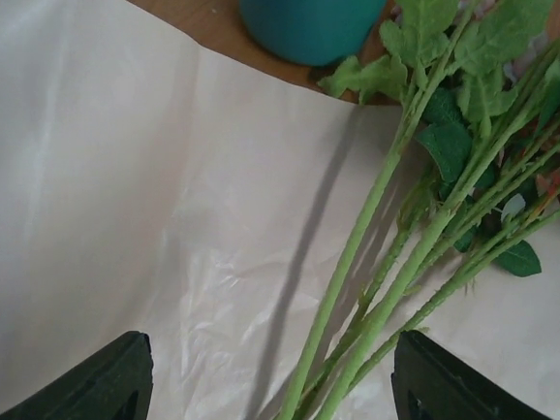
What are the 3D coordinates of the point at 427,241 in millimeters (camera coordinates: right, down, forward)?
(80, 17, 207)

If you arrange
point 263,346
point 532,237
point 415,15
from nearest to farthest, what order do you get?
point 263,346, point 415,15, point 532,237

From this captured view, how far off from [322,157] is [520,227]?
0.14 m

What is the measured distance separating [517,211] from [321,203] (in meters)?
0.13

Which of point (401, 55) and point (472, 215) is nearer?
point (472, 215)

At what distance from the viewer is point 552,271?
259 millimetres

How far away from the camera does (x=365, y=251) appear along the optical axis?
0.23m

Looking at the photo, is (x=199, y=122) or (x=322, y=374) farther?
(x=199, y=122)

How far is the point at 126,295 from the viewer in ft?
0.59

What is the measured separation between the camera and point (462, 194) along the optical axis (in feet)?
0.69

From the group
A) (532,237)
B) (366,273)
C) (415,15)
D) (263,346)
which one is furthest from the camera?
(532,237)

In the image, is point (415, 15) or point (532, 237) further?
point (532, 237)

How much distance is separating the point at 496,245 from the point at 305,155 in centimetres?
13.3

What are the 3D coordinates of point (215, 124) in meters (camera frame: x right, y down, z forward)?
(-0.041, -0.054, 0.239)

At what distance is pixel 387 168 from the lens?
215 millimetres

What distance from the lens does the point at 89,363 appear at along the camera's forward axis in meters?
0.07

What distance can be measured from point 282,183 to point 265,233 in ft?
0.12

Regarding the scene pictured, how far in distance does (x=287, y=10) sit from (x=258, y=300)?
0.17m

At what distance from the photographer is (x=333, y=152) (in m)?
0.25

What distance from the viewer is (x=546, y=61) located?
0.24 metres

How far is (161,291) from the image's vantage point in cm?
18.8

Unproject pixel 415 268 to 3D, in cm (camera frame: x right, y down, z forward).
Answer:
(7.2, 3.1, 20.5)

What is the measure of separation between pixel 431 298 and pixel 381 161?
93mm
